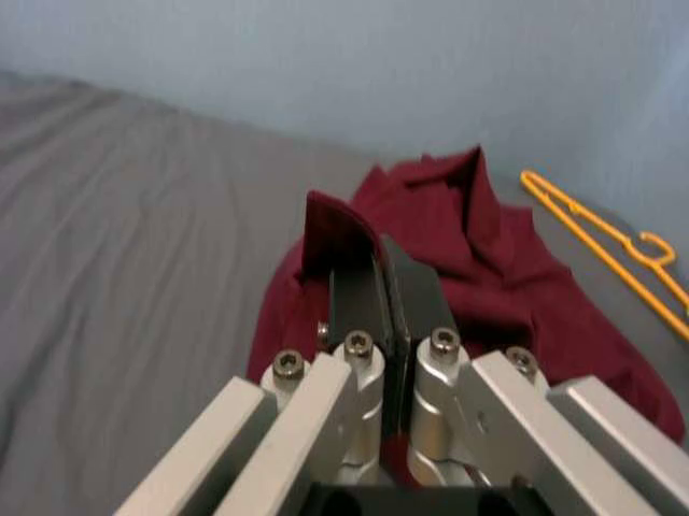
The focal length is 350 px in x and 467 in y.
### Say the depth of the point at 180,168. [cm]
50 cm

### Work out how far the point at 145,391 is from the point at 392,427. [cm]
26 cm

### How far does the point at 627,428 lie from the point of view of this shot (cm)?
7 cm

### In three-dimensional space, how far apart are the garment at 473,237 and the point at 395,369 (cm)?
44 cm

